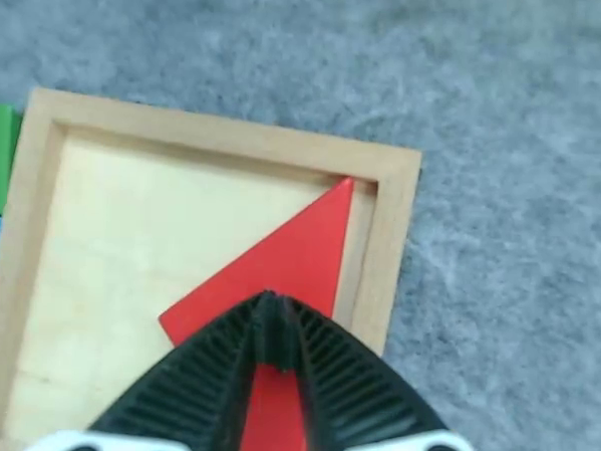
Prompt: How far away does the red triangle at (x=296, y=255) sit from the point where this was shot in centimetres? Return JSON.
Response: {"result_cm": 11.9}

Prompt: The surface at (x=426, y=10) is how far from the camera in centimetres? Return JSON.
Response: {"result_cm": 12.6}

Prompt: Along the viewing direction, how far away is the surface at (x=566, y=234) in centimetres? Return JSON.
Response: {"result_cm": 11.7}

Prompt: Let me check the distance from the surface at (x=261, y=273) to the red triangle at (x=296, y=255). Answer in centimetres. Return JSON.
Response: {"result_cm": 1.1}

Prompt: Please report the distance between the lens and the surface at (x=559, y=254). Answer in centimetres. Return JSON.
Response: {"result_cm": 11.7}

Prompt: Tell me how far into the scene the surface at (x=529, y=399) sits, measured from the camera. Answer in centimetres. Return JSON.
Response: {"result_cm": 11.7}

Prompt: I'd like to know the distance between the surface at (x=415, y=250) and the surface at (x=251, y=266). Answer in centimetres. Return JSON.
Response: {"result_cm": 4.5}

